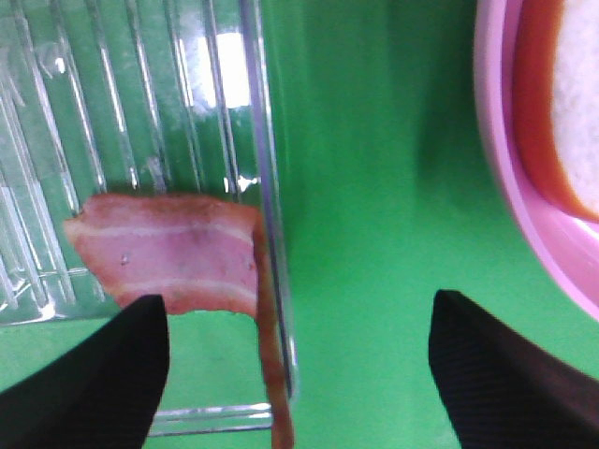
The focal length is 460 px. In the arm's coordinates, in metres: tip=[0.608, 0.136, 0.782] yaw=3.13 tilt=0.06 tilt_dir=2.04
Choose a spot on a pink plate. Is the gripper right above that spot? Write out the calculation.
Pink plate: pixel (564, 240)
Spot straight below the gripper: (292, 238)
Error right in the picture: about 0.085 m
Error up in the picture: about 0.010 m
Picture right, in the arm's axes = (cos(yaw), sin(yaw)) = (cos(3.13), sin(3.13)) = (-1.000, 0.012)
Picture up, in the arm's axes = (-sin(yaw), cos(yaw)) = (-0.012, -1.000)
Move = error right * picture right + error up * picture up = 0.085 * (-1.000, 0.012) + 0.010 * (-0.012, -1.000) = (-0.085, -0.009) m
Target = tip + move = (0.608, 0.136) + (-0.085, -0.009) = (0.523, 0.127) m
Length of the move = sqrt((-0.085)^2 + (-0.009)^2) = 0.085 m
Lined up (within 0.02 m)? 0.085 >= 0.02, so no
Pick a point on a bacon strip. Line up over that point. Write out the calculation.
Bacon strip: pixel (192, 250)
Spot straight below the gripper: (292, 238)
Error right in the picture: about -0.035 m
Error up in the picture: about -0.002 m
Picture right, in the arm's axes = (cos(yaw), sin(yaw)) = (cos(3.13), sin(3.13)) = (-1.000, 0.012)
Picture up, in the arm's axes = (-sin(yaw), cos(yaw)) = (-0.012, -1.000)
Move = error right * picture right + error up * picture up = -0.035 * (-1.000, 0.012) + (-0.002) * (-0.012, -1.000) = (0.035, 0.002) m
Target = tip + move = (0.608, 0.136) + (0.035, 0.002) = (0.643, 0.138) m
Length of the move = sqrt(0.035^2 + 0.002^2) = 0.035 m
Lined up before moving (within 0.02 m)? 0.035 >= 0.02, so no
